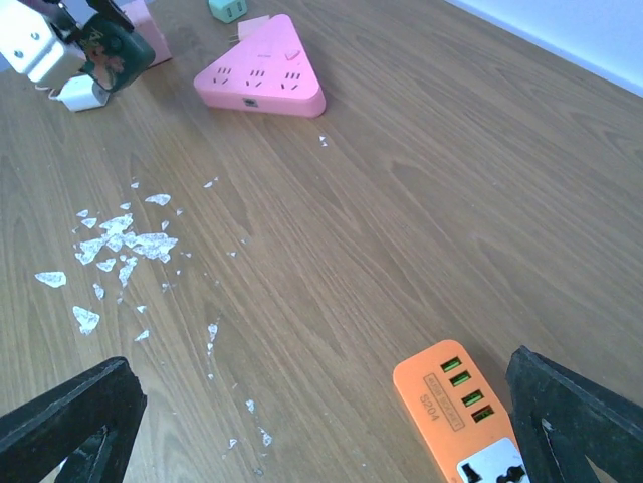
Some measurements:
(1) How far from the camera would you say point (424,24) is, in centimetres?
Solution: 48.2
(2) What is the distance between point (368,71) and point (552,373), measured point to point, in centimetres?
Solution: 43.2
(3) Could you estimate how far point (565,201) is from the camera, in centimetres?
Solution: 32.1
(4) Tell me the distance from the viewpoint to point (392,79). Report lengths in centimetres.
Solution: 43.6
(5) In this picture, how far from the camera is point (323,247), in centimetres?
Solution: 33.4
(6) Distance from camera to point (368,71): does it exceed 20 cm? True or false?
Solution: True
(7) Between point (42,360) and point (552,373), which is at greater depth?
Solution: point (42,360)
